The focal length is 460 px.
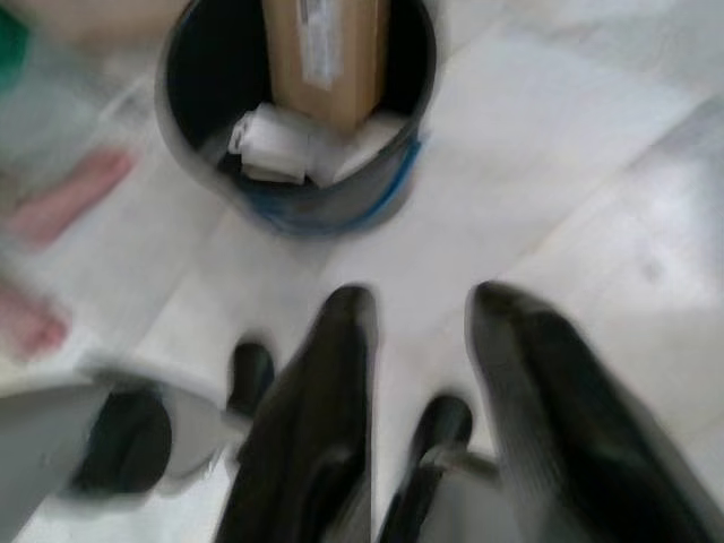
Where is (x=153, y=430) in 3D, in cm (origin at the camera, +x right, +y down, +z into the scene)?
(-15.1, 12.2, 33.8)

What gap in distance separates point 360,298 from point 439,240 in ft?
1.931

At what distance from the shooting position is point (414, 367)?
64.9cm

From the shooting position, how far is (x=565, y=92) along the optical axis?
65.9cm

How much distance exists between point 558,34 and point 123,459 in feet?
2.437

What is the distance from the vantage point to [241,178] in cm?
56.5

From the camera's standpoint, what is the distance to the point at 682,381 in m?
0.604

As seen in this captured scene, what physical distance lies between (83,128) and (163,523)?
2.201 ft

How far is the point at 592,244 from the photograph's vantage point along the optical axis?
634mm

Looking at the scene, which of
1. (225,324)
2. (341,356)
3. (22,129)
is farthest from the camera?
(22,129)

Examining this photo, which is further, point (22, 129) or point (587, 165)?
point (22, 129)

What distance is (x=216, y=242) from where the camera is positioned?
71.6cm

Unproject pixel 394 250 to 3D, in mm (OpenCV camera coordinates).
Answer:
(51, -20, 669)

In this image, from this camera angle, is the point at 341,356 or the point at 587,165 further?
the point at 587,165

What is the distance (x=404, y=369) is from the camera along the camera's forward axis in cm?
65.2

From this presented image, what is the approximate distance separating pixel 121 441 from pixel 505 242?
52.2cm

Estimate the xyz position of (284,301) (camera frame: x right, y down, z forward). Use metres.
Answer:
(-0.111, 0.055, 0.688)

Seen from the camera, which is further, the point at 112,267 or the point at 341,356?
the point at 112,267

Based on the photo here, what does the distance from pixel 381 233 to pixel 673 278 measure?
15.76 inches

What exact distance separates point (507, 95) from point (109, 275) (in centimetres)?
68.3

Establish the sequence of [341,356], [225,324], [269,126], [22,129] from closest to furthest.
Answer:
[341,356]
[269,126]
[225,324]
[22,129]

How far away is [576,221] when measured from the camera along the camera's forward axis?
639 mm

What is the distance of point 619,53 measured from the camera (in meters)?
0.654
